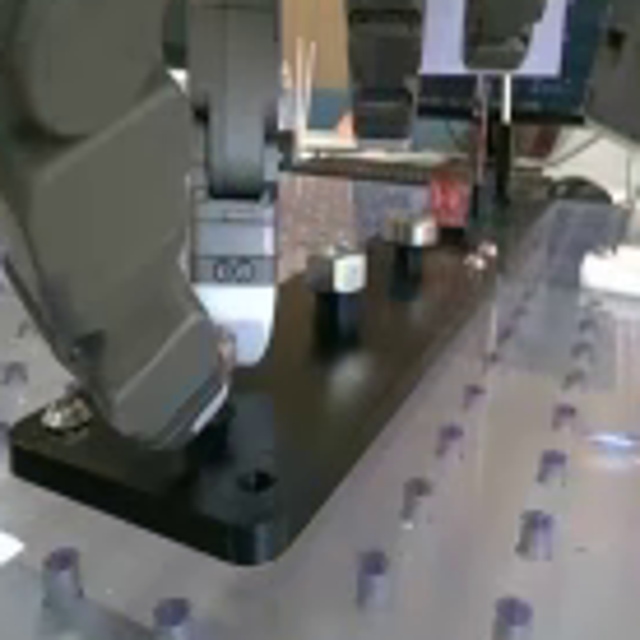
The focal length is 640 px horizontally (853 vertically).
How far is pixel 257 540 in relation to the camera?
0.113 metres

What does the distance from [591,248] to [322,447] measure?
0.833 ft

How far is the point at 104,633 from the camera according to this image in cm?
10.1

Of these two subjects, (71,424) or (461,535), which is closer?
(461,535)

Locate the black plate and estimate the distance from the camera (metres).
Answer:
[326,410], 0.152 metres

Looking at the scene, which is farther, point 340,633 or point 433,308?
point 433,308

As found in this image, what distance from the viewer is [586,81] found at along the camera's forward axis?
1.030 meters

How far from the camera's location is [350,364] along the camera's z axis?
0.582 ft

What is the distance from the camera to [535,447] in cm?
15.1

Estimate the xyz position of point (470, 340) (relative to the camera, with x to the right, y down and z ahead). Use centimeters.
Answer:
(5.1, 0.5, 21.4)

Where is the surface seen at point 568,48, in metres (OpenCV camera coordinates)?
(0.420, -0.347, 1.044)

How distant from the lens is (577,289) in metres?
0.267

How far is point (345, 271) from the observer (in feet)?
0.649

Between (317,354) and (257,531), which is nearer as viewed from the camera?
(257,531)

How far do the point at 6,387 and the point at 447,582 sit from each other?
0.425 ft

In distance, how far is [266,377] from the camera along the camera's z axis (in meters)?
0.168

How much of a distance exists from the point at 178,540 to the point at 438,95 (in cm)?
114.2

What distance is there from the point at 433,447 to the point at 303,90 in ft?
4.829

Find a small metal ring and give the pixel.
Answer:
(67, 410)
